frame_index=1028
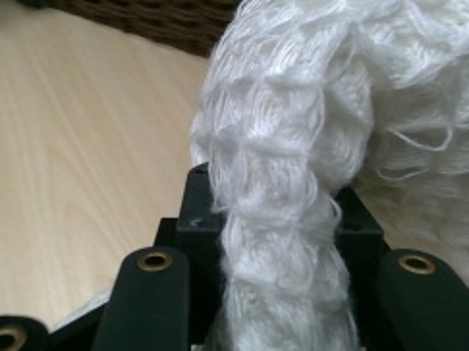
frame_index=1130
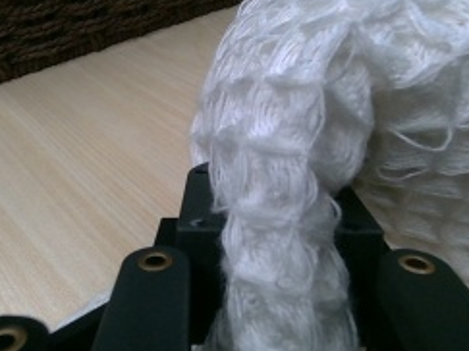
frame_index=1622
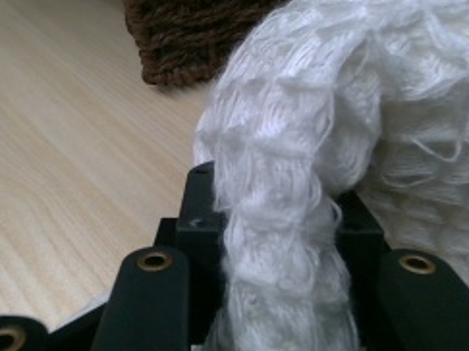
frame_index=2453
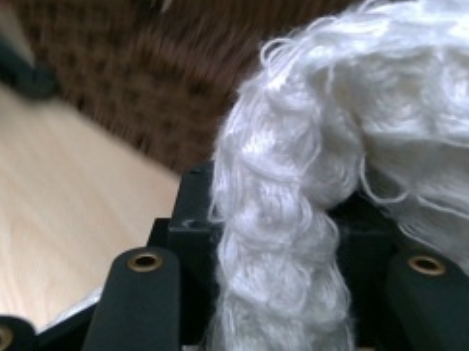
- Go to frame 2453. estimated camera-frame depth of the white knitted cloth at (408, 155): 0.078 m
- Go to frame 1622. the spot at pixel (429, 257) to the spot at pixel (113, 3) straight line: 0.232 m
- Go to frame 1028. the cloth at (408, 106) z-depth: 0.080 m
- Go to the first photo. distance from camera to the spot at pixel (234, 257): 0.072 m
